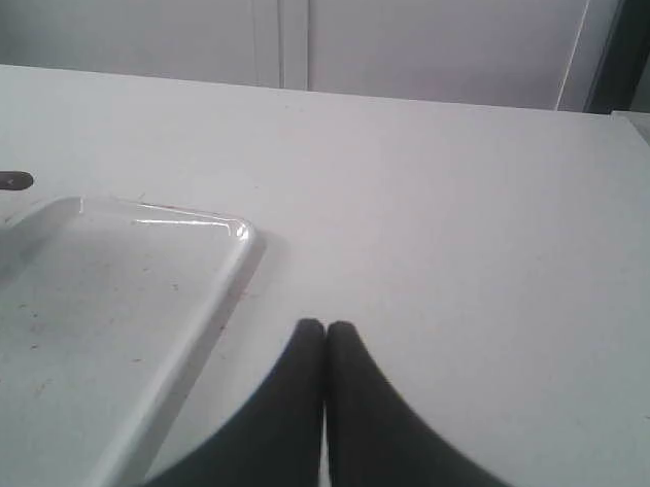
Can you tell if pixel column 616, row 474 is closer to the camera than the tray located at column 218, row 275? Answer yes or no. yes
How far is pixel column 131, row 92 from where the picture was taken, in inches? ~28.6 in
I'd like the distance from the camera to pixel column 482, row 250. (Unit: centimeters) ~42.5 cm
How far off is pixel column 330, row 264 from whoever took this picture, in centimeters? ~41.1 cm
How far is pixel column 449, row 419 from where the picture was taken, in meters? ~0.295 m
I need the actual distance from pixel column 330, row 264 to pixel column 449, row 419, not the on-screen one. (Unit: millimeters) ~157 mm
